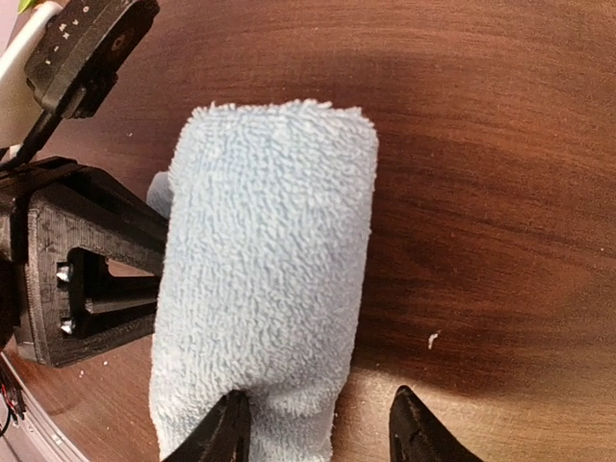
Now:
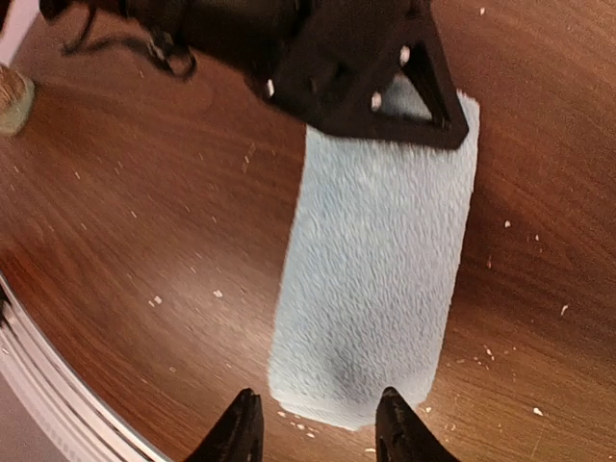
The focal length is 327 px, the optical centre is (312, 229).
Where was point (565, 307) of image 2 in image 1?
[435, 338]
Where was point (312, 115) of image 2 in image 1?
moved
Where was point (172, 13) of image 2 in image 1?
moved
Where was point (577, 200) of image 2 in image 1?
[412, 165]
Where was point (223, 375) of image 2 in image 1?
[132, 430]
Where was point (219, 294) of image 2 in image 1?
[106, 362]
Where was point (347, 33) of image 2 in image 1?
moved
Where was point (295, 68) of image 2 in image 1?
moved
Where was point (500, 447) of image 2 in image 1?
out of view
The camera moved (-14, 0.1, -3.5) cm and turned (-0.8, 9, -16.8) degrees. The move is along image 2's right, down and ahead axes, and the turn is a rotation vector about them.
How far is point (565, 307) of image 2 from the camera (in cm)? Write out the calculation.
Match in image 1: (435, 338)
Lens distortion: too large to triangulate
Depth by eye ≈ 15.5 cm
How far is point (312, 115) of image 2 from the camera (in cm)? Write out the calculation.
Match in image 1: it moved, so can't triangulate
Depth by eye ≈ 10.3 cm
